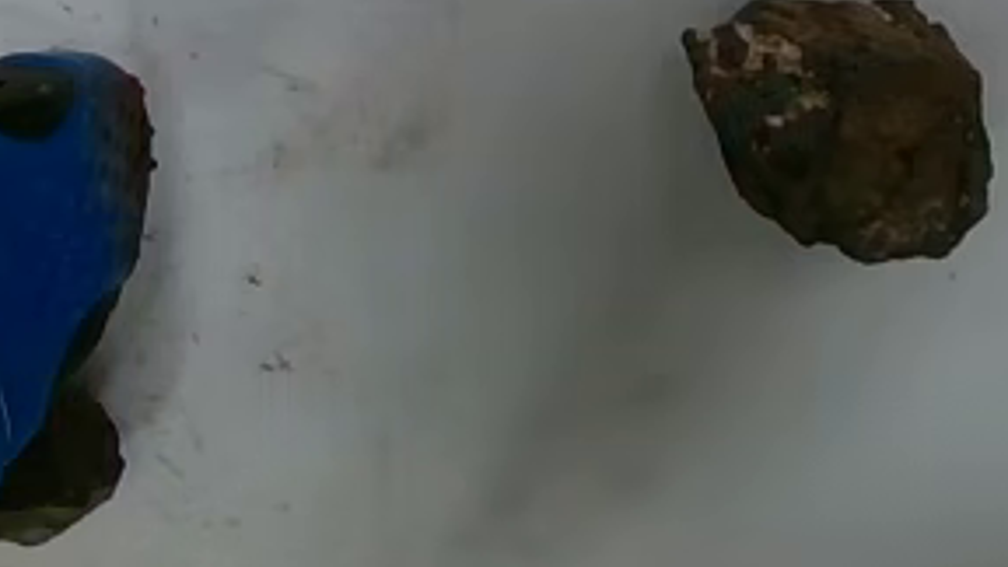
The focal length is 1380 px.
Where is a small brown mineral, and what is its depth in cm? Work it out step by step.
Pixel: (845, 103)
Edges: (715, 129), (985, 129)
Apparent span = 985 - 715 = 270 px
Physical span ≈ 2.1 cm
Distance from the camera = focal length · physical span / apparent span = 1380 · 2.1 / 270 = 10.7 cm
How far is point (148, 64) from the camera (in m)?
0.12
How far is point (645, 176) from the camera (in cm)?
12.6
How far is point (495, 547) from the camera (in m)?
0.15
